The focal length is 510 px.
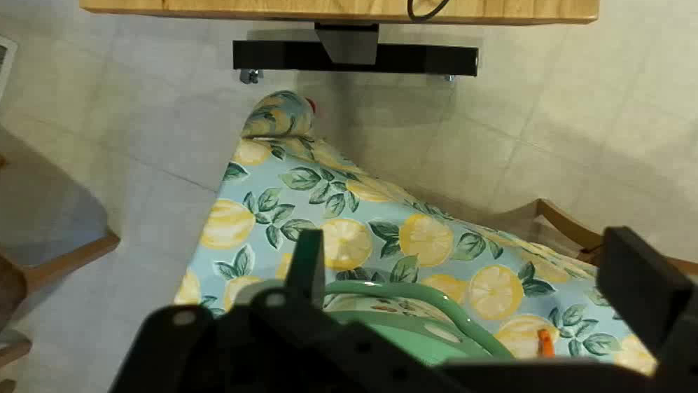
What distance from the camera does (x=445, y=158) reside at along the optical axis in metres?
1.368

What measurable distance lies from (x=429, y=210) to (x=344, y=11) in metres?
0.323

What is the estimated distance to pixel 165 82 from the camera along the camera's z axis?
1.414 meters

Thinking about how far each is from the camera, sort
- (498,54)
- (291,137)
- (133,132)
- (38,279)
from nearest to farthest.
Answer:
(291,137), (38,279), (498,54), (133,132)

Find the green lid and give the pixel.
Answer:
(400, 334)

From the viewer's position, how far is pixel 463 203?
1.385 metres

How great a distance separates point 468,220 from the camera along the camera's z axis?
4.567 ft

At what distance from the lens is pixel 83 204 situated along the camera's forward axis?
4.864 ft

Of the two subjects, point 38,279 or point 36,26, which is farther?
point 36,26

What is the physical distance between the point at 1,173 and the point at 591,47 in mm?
1642

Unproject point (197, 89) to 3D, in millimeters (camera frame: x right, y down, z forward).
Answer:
(-411, -293, 1410)

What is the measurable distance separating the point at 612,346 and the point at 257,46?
932 mm

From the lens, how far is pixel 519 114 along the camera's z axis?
1.334m

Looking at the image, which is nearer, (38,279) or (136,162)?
(38,279)

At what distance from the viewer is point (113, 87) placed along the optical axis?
1427 millimetres

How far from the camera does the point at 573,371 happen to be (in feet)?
0.308

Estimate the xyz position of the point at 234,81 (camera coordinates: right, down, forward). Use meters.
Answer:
(-0.308, -0.312, 1.397)

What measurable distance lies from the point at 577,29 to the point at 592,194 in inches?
17.06
